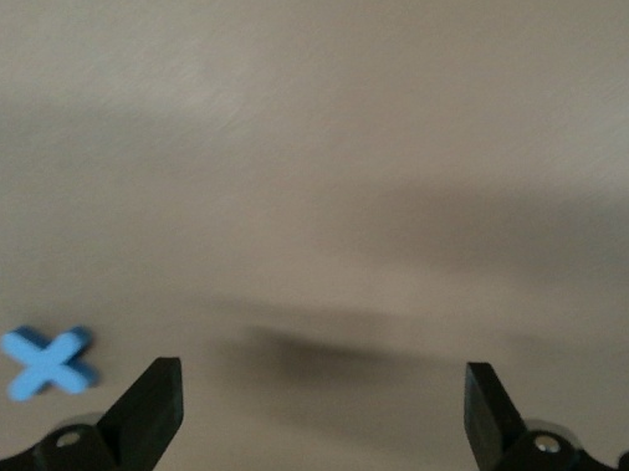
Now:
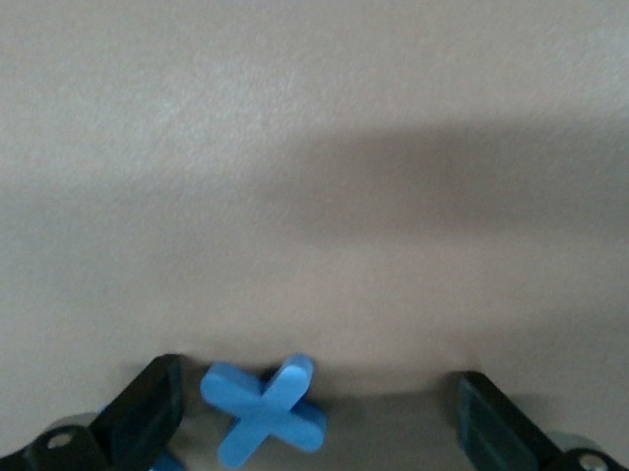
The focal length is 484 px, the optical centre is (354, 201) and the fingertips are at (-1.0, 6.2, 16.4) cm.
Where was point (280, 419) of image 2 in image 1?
[55, 369]
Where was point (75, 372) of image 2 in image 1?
out of view
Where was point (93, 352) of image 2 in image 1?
out of view
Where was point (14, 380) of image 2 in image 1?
out of view
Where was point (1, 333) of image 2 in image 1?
out of view
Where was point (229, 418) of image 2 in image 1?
[19, 365]
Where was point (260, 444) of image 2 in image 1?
[42, 386]
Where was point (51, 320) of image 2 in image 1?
out of view
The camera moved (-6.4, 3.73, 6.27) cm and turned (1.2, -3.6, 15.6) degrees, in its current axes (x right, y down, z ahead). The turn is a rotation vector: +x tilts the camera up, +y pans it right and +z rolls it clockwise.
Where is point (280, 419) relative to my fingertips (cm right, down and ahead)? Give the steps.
Match in image 1: (55, 369)
Lens distortion: small
With the camera's turn undone = (55, 369) rotated by (-1.2, 3.6, -15.6) degrees = (148, 443)
Shift in x = 148 − 280 = -132 px
Pixels from centre = 148 − 354 = -206 px
Depth = (focal length × move right − pixels from centre × move ahead) ÷ shift = (484 × (-6.4) − (-206) × 6.27) ÷ (-132) = (-3097.6 − (-1291.62)) ÷ (-132) = -1805.98 ÷ (-132) = 13.7 cm
Right of the camera = (x − centre x) × depth ÷ focal length = (280 − 354) × 13.7 ÷ 484 = -2.1 cm
Down from the camera = (y − centre y) × depth ÷ focal length = (419 − 201) × 13.7 ÷ 484 = 6.2 cm
From the fingertips = (right, down, depth) − fingertips = (-2.1, 6.2, 13.7) − (-1.0, 6.2, 16.4) = (-1.1, 0.0, -2.7) cm
Between the fingers? maybe
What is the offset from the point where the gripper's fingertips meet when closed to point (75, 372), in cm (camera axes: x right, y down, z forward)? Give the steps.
Match in image 1: out of view, so can't triangulate
Depth ≈ 14.6 cm
Right of the camera = (x − centre x) × depth ÷ focal length = (75 − 354) × 14.6 ÷ 484 = -8.4 cm
Down from the camera = (y − centre y) × depth ÷ focal length = (372 − 201) × 14.6 ÷ 484 = 5.2 cm
From the fingertips = (right, down, depth) − fingertips = (-8.4, 5.2, 14.6) − (-1.0, 6.2, 16.4) = (-7.4, -1.0, -1.8) cm
Between the fingers? no
